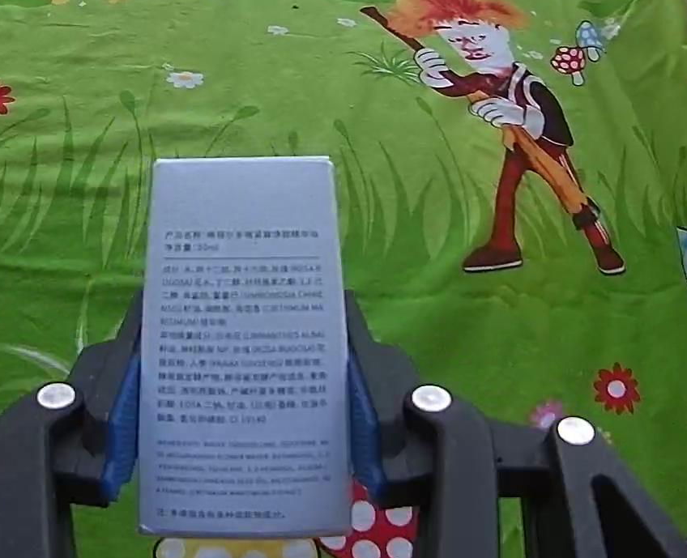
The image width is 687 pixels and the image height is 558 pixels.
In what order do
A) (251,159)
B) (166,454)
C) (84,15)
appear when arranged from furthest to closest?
(84,15), (251,159), (166,454)

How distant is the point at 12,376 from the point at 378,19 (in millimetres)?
318

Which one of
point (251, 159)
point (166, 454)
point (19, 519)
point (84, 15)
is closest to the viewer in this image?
point (19, 519)

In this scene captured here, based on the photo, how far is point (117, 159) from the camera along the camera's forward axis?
0.761 ft

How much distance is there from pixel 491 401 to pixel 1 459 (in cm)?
20.8

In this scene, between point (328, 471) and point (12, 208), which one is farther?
point (12, 208)

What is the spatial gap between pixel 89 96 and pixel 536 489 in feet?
0.917

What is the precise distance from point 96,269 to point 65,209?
1.50 inches

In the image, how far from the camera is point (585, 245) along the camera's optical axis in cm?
27.5

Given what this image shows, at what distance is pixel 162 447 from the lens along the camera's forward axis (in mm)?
88

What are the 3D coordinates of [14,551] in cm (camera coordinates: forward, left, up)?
(4.6, 3.8, -3.8)

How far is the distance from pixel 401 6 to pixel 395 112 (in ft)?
0.381

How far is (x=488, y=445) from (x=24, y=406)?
76 mm

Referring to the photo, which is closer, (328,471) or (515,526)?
(328,471)

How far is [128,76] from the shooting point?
25.4cm

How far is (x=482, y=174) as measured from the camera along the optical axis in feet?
0.912

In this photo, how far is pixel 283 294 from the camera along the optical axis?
0.329ft

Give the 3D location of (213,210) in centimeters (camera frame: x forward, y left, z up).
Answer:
(10.3, 2.8, 1.4)

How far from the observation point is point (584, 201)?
0.950 ft

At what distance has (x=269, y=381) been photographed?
0.312 feet

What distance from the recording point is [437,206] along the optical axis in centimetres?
26.3

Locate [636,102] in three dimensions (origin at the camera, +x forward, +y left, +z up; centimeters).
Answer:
(30.6, -22.3, 11.3)
